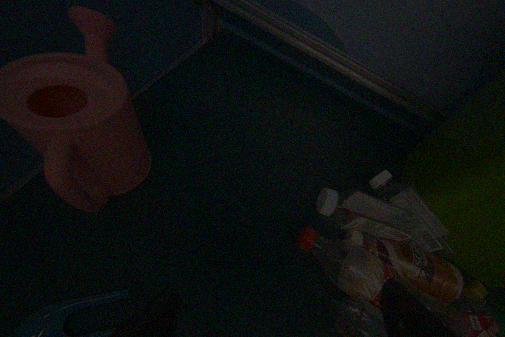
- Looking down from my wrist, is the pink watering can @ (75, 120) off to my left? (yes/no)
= Yes
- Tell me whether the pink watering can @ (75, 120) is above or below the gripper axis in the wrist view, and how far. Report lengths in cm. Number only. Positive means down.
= -5.1
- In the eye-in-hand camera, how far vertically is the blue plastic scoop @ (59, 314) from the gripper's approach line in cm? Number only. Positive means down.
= +10.8
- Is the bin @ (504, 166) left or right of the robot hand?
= right
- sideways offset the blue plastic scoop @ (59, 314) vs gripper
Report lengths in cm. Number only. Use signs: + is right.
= -20.7
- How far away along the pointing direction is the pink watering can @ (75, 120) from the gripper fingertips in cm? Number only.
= 10.9
